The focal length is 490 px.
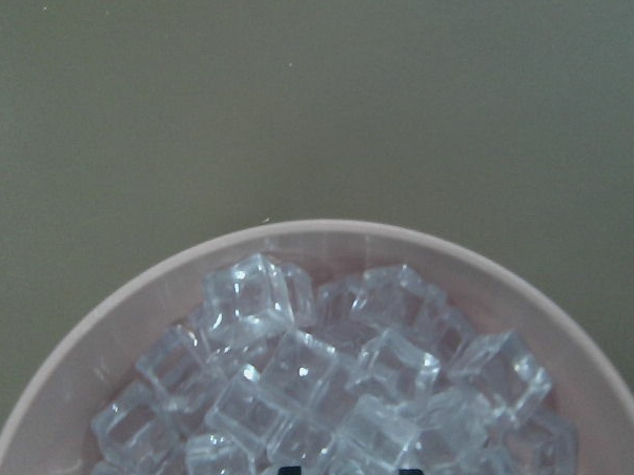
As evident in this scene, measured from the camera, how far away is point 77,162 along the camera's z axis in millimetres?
242

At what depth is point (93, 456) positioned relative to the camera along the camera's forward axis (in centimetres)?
17.1

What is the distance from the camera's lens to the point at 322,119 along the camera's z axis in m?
0.24

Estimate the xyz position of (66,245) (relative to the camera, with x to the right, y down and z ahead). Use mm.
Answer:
(-122, 4, 238)

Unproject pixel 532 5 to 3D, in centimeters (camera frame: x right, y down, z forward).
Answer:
(10.9, -11.8, 24.7)

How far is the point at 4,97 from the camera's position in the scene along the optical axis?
0.25m

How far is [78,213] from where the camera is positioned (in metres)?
0.24

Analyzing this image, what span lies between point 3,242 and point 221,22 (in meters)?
0.15

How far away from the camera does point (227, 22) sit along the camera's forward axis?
249 mm

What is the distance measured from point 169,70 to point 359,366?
0.570ft

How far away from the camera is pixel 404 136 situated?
0.24 m

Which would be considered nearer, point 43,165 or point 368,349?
point 368,349

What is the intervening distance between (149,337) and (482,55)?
0.20m

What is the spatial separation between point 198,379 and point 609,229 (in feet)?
0.66

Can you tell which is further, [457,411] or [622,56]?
[622,56]

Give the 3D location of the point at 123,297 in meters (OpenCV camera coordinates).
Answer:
(-0.077, 0.024, 0.195)

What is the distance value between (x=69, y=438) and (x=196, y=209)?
0.366 feet

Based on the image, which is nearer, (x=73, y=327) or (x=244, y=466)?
(x=244, y=466)

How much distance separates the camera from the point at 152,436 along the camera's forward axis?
6.71 inches

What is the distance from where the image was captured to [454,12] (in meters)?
0.25

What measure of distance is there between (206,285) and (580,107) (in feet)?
0.65
